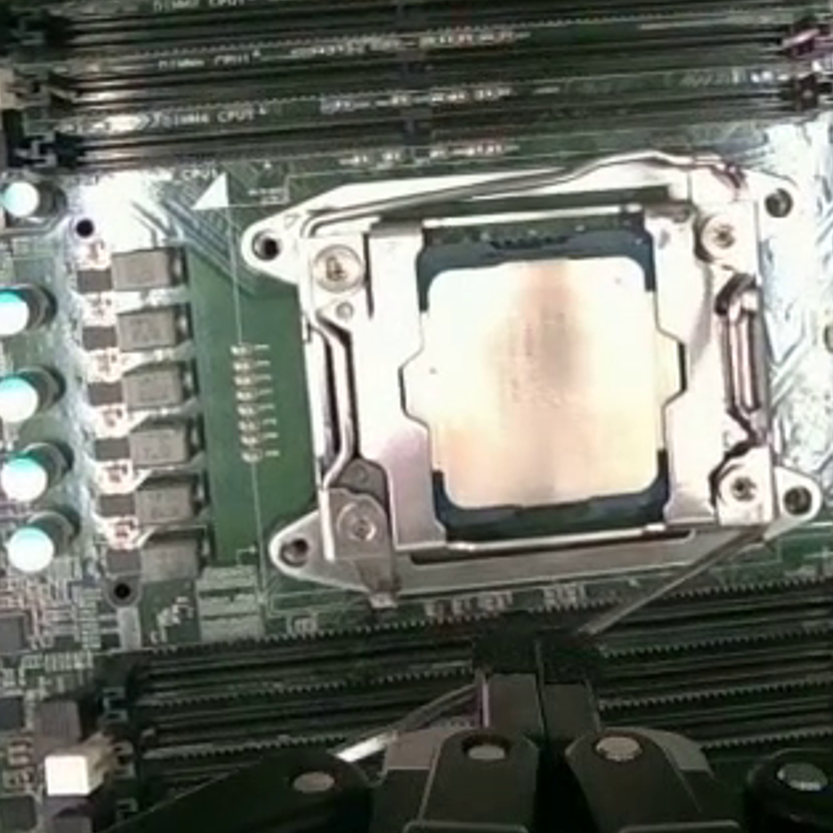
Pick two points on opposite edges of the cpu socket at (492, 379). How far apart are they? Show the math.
True span ≈ 8.3 cm
Opposite edges: (314, 399), (762, 351)
Span in the image = √((762 - 314)² + (399 - 351)²) = 451 px
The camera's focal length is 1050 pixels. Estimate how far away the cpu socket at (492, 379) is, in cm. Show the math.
Distance from the camera = focal length × true span / span in the image = 1050 × 8.3 / 451 = 19.3 cm
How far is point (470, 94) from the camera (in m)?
0.19
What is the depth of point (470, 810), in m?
0.10
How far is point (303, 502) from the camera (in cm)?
19.5
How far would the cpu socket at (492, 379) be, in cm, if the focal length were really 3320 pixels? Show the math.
Distance from the camera = focal length × true span / span in the image = 3320 × 8.3 / 451 = 61.1 cm
